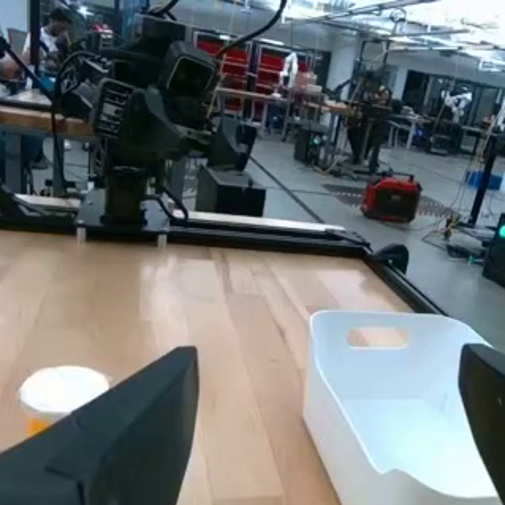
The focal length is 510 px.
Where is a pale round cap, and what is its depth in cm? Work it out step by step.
Position in the image: (59, 388)
Endpoints: (26, 408), (91, 369)
Span in the image = sqrt((91 - 26)**2 + (408 - 369)**2) = 76 px
Physical span ~ 4.1 cm
Distance = focal length * physical span / span in the image = 510 * 4.1 / 76 = 27.5 cm
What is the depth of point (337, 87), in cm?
501.7
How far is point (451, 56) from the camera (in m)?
4.957
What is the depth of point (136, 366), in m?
0.429
